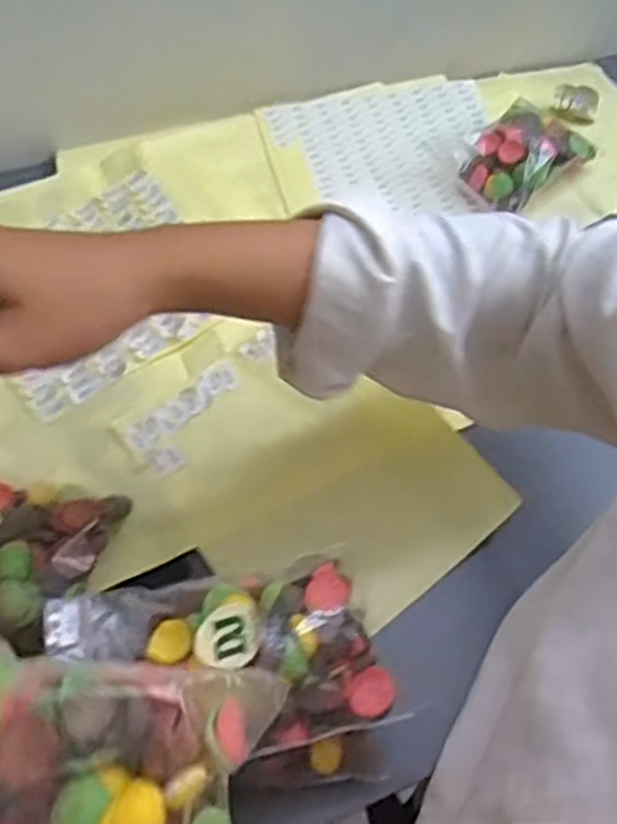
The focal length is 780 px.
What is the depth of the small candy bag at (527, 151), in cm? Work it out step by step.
Opposite edges: (467, 194), (597, 99)
Physical size ≈ 12.5 cm
Apparent size = sqrt((597 - 467)^2 + (194 - 99)^2) = 161 px
Depth = focal length * physical size / apparent size = 780 * 12.5 / 161 = 60.6 cm
